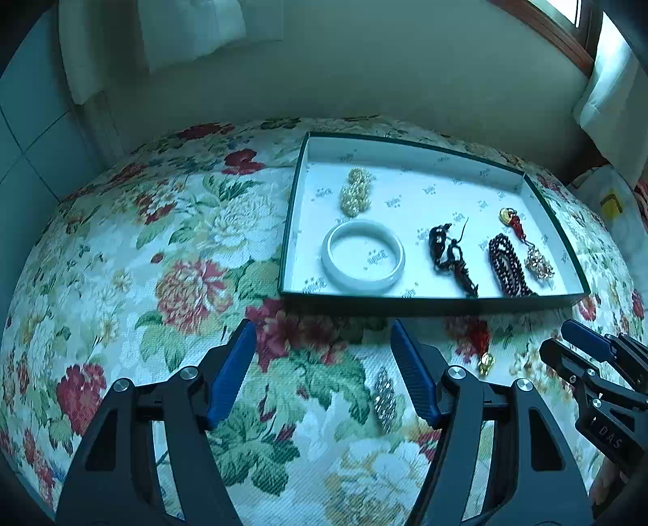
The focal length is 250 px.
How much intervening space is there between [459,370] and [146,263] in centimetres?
24.9

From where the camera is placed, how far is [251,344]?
0.352ft

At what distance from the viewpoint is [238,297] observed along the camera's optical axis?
0.181m

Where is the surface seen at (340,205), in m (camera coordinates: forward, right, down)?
(0.240, 0.017, -0.055)

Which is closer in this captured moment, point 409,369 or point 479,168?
point 409,369

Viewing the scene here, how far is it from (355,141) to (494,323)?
0.245 meters

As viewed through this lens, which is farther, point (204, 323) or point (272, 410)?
point (204, 323)

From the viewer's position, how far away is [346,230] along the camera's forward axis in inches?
8.49

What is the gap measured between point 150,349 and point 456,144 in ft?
1.735

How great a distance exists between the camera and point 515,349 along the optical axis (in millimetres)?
159

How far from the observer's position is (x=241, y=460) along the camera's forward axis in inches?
4.48

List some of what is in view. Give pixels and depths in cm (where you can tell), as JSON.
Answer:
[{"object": "sparkly brooch", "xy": [539, 263]}, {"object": "green-rimmed white tray", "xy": [429, 302], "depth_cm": 15.1}, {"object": "rhinestone clip", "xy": [385, 399], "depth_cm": 14.0}, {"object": "gold-and-red charm", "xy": [512, 221], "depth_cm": 23.8}, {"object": "yellow-marked bag", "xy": [612, 202]}, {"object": "white bangle", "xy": [363, 256]}]

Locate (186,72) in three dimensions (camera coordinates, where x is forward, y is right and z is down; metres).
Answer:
(0.327, -0.268, -0.370)

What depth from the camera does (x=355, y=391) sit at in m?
0.146

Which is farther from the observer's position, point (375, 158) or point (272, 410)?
point (375, 158)

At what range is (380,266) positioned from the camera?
0.201 m

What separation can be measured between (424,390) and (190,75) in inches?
22.27

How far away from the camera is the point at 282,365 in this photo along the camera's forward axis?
0.154 metres
